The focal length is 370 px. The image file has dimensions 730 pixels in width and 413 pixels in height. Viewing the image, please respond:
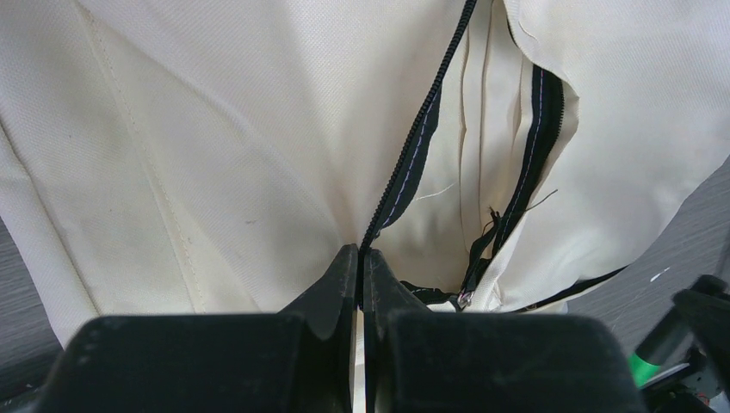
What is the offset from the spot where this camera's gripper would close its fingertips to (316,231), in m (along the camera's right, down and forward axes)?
(-0.024, -0.005, 0.056)

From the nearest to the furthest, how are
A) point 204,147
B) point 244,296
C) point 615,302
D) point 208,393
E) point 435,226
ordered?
point 208,393
point 204,147
point 244,296
point 435,226
point 615,302

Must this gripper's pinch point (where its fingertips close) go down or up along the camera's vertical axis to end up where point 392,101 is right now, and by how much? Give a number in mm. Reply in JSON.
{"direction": "up", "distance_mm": 75}

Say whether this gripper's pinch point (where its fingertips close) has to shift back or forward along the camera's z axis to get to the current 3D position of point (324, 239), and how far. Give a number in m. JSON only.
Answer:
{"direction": "forward", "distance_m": 0.059}

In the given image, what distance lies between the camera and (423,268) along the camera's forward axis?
24.2 centimetres

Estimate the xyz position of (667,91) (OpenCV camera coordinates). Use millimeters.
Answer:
(188, -72, 228)

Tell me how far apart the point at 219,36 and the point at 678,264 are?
47.4 centimetres

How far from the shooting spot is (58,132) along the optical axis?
155 millimetres

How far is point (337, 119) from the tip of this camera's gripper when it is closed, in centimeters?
7.4

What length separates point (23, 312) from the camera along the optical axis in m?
0.213

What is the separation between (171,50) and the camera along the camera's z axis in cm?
14.9

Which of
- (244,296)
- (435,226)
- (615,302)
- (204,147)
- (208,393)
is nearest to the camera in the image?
(208,393)

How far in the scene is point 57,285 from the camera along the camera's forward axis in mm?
172

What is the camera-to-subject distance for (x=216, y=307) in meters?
0.213

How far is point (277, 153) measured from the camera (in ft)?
0.587

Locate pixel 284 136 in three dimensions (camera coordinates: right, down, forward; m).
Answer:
(-0.038, -0.034, 0.177)

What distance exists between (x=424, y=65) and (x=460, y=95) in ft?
0.097

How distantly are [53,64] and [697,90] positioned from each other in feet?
1.113

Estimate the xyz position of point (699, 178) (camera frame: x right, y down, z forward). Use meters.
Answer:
(0.236, -0.020, 0.260)

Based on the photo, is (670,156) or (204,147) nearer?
(204,147)

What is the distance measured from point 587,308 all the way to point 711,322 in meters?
0.138

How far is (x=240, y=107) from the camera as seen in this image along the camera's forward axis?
16.3 cm

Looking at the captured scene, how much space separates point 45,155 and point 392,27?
165 millimetres

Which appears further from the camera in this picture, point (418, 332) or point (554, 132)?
point (554, 132)

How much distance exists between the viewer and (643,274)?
1.230ft

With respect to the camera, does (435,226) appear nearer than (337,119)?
No

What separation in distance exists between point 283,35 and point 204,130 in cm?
5.5
